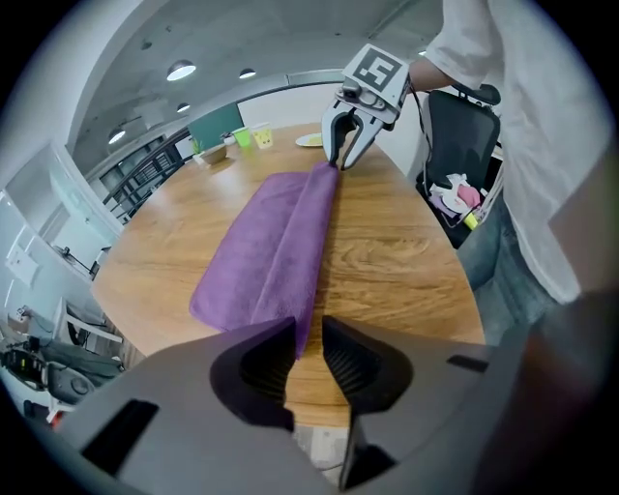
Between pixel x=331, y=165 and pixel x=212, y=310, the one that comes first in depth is pixel x=212, y=310.
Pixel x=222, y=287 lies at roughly 0.152 m from the camera.
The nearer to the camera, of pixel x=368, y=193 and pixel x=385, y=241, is pixel x=385, y=241.
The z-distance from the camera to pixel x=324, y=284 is 0.141 m.
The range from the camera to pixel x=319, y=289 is 0.138 m.
